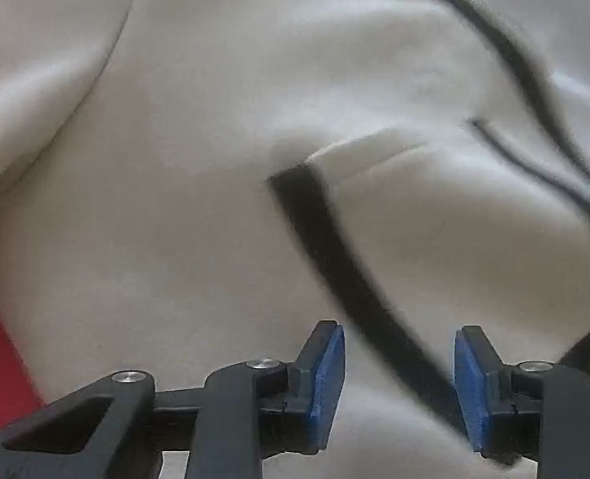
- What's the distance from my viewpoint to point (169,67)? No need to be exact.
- Close to 22cm.
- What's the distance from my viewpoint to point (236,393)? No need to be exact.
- Close to 10cm.
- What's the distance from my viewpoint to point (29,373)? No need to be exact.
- Close to 16cm.
